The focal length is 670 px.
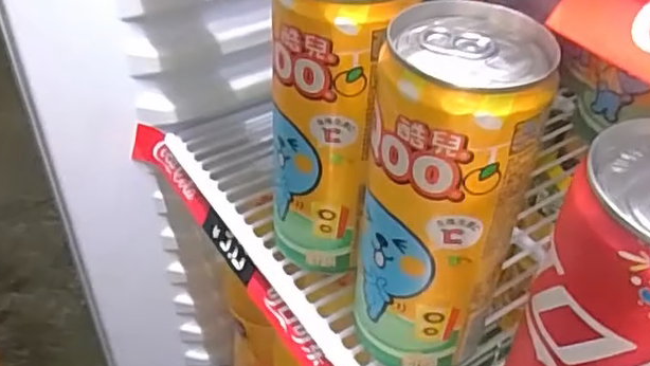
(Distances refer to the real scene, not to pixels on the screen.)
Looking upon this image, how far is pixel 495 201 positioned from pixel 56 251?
6.658 ft

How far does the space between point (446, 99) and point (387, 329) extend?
0.113m

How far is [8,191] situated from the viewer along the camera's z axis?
224.6cm

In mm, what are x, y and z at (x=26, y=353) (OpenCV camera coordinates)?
(-789, 452, 1807)

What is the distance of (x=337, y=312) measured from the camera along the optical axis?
30.7 centimetres

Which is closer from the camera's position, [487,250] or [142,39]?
[487,250]

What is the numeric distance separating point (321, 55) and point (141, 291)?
12.24 inches

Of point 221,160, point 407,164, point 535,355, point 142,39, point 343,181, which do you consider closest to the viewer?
point 535,355

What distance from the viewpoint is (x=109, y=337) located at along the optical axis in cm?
51.2

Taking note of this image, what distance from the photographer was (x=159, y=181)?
0.419 metres

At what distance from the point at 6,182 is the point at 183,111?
2.092 metres

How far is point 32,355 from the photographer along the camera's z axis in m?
1.809

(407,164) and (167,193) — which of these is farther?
(167,193)

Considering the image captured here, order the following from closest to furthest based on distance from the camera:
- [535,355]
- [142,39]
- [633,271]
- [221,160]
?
1. [633,271]
2. [535,355]
3. [142,39]
4. [221,160]

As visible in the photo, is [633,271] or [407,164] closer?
[633,271]

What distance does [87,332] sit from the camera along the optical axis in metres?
1.856

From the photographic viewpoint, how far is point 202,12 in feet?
1.188

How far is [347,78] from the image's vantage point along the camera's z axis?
0.794 feet

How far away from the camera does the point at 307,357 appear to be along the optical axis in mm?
299

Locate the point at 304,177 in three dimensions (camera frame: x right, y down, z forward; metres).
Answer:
(-0.009, -0.003, 0.281)

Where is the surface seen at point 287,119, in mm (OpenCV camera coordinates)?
(-15, -26, 267)

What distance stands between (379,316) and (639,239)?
13.6cm

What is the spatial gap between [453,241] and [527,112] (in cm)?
5.4
